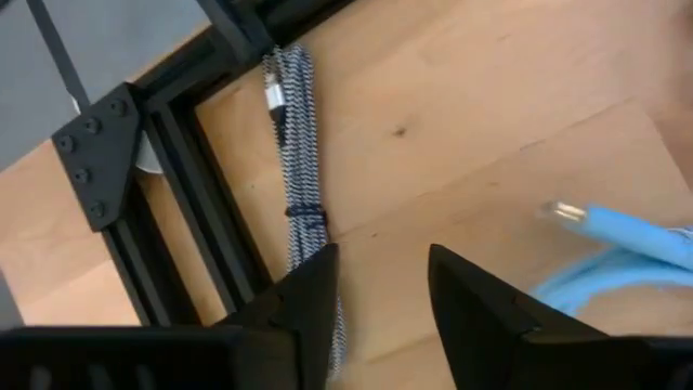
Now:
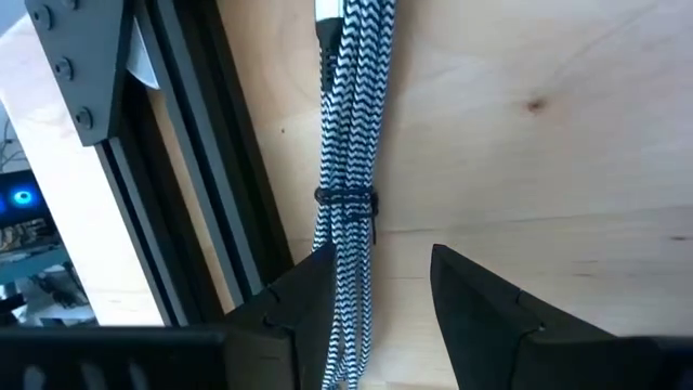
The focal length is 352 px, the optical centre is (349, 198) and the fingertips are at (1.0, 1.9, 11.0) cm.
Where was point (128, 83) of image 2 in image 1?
[133, 178]
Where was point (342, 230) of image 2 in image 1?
[307, 233]
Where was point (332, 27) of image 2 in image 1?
[280, 111]
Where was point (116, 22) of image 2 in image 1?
[130, 135]
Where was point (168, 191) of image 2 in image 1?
[163, 254]
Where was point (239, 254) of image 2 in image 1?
[234, 278]
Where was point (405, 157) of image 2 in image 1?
[336, 180]
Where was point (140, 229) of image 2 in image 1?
[141, 288]
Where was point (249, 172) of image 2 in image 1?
[232, 219]
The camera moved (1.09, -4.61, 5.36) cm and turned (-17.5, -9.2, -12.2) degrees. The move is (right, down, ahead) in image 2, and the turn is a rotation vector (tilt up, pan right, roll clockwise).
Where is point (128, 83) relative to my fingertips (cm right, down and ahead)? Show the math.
Match in image 1: (133, 178)
Lens distortion: small
Without the rotation = (133, 178) rotated by (17.5, 9.2, 12.2) degrees = (210, 31)
Shift in x = 210 - 128 = 82 px
Pixels from centre = 210 - 349 = -139 px
Depth = (focal length × move right - pixels from centre × move ahead) / shift = (352 × 1.09 - (-139) × 5.36) / 82 = (383.68 - (-745.04)) / 82 = 1128.72 / 82 = 13.8 cm
Right of the camera = (x - centre x) × depth / focal length = (128 - 349) × 13.8 / 352 = -8.7 cm
Down from the camera = (y - centre y) × depth / focal length = (83 - 198) × 13.8 / 352 = -4.5 cm
From the fingertips = (right, down, depth) - fingertips = (-8.7, -4.5, 13.8) - (1.0, 1.9, 11.0) = (-9.7, -6.4, 2.8) cm
Between the fingers? no
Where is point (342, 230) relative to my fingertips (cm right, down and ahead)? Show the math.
Match in image 1: (307, 233)
Lens distortion: small
Without the rotation = (307, 233) rotated by (17.5, 9.2, 12.2) degrees = (369, 121)
Shift in y = 121 - 230 = -109 px
Pixels from centre = 121 - 198 = -77 px
Depth = (focal length × move down - pixels from centre × move ahead) / shift = (352 × (-4.61) - (-77) × 5.36) / (-109) = (-1622.72 - (-412.72)) / (-109) = -1210 / (-109) = 11.1 cm
Right of the camera = (x - centre x) × depth / focal length = (342 - 349) × 11.1 / 352 = -0.2 cm
Down from the camera = (y - centre y) × depth / focal length = (230 - 198) × 11.1 / 352 = 1.0 cm
From the fingertips = (right, down, depth) - fingertips = (-0.2, 1.0, 11.1) - (1.0, 1.9, 11.0) = (-1.2, -0.9, 0.1) cm
Between the fingers? yes
